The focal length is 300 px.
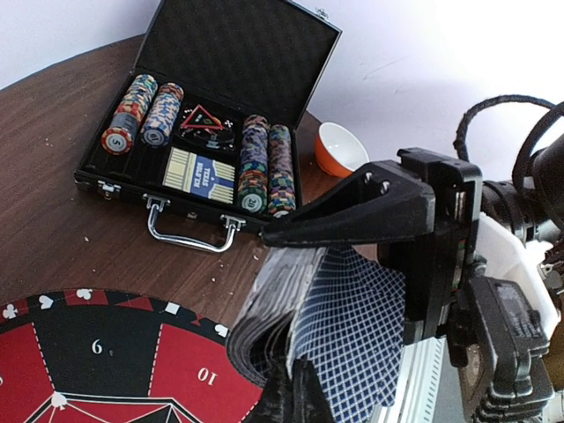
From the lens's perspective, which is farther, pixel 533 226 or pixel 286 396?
pixel 533 226

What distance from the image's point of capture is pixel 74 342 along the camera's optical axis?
0.210 meters

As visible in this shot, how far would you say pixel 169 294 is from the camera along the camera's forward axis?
0.290m

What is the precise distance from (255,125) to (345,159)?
0.686 ft

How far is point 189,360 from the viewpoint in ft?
0.865

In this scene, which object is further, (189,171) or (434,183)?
(189,171)

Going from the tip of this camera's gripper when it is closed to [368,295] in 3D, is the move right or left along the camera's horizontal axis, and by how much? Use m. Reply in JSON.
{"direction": "right", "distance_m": 0.036}

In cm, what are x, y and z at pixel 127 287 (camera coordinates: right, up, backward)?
(-16.7, -7.0, -26.8)

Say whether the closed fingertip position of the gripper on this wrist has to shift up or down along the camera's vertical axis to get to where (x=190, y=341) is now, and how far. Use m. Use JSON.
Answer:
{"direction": "down", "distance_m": 0.072}

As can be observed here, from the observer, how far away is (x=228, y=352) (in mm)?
97

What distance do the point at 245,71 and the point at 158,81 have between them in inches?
5.51

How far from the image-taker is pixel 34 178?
253mm

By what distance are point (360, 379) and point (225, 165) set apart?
1.106 feet

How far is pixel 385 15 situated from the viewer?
484 millimetres

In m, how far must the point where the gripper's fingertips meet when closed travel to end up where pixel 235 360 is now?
0.021

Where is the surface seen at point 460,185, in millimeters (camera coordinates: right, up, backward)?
(76, 15, -117)

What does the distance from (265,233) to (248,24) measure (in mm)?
413

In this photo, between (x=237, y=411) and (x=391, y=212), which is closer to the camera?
(x=391, y=212)

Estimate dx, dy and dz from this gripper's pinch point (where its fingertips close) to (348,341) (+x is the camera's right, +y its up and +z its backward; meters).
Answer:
(0.022, 0.003, -0.018)

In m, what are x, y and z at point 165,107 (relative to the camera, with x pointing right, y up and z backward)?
(-0.167, 0.151, -0.354)

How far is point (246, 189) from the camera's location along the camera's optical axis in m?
0.374

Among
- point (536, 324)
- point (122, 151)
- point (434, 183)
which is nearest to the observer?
point (536, 324)

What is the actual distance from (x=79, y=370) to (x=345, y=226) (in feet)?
0.869

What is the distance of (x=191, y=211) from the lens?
335 millimetres

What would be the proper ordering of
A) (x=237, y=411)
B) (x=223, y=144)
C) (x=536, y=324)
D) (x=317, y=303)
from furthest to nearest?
(x=223, y=144)
(x=237, y=411)
(x=317, y=303)
(x=536, y=324)

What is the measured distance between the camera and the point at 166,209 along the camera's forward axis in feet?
1.065

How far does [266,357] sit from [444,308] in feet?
0.336
